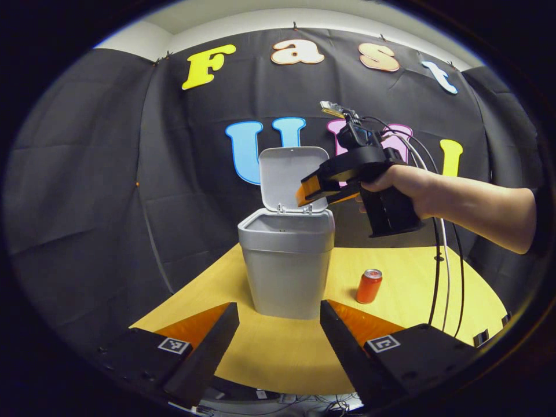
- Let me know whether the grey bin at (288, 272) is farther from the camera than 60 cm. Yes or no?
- No
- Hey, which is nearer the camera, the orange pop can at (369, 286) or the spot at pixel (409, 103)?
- It's the orange pop can at (369, 286).
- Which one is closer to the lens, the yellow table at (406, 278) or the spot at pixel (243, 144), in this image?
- The yellow table at (406, 278) is nearer the lens.
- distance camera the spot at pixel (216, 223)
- Roughly 91.9 cm.
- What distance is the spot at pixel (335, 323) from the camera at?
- About 9.7 cm.
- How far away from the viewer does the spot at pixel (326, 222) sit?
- Depth: 49.1 cm.
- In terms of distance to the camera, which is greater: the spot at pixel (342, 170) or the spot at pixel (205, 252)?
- It's the spot at pixel (205, 252).
